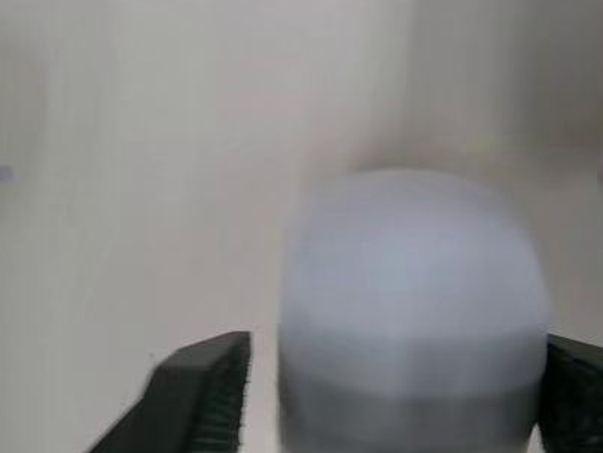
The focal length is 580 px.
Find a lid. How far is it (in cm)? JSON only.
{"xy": [408, 330], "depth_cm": 7.9}
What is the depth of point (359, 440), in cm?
8.1
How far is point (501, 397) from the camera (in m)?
0.082
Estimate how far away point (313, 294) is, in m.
0.084
